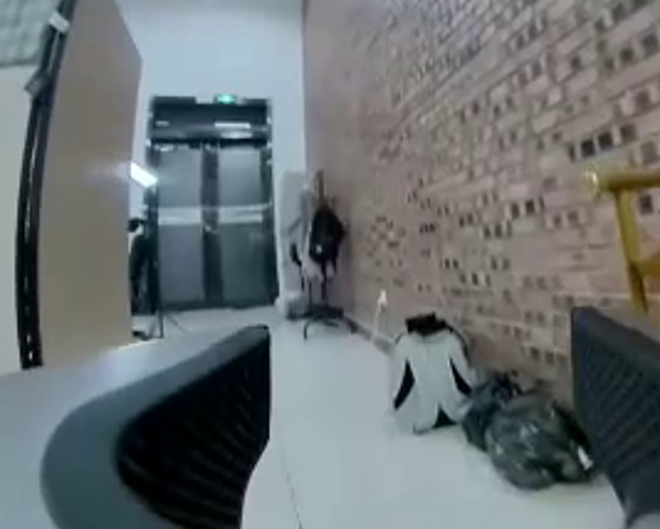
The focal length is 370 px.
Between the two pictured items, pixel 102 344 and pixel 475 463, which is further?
pixel 102 344

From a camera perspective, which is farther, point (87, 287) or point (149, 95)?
point (149, 95)

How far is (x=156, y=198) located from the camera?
548.9 centimetres

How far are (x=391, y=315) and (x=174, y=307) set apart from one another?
13.499 ft

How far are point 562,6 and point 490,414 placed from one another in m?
1.236

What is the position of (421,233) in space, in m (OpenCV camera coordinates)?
(0.465, -0.148, 1.895)

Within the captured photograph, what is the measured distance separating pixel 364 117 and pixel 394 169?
0.696 metres

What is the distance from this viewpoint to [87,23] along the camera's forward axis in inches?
42.70

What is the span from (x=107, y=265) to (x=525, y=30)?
1.825 meters

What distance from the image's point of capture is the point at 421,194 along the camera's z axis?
6.014ft

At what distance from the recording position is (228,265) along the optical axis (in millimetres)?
5765

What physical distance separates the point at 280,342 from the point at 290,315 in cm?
112.3

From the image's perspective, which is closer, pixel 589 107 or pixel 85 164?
pixel 589 107

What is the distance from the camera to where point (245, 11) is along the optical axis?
5373mm

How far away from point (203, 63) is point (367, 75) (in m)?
4.081

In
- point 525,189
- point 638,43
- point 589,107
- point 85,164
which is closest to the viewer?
point 638,43

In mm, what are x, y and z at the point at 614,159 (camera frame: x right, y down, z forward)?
(689, -219, 715)

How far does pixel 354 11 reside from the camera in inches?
104.96

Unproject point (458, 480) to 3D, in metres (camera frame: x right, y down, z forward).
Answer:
(0.343, 0.665, 1.071)

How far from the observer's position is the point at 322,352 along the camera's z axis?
2.985 m

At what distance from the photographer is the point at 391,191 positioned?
2.241 metres

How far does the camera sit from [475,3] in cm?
110.4

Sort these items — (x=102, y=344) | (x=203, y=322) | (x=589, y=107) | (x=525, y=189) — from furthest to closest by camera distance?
(x=203, y=322) > (x=102, y=344) > (x=525, y=189) > (x=589, y=107)
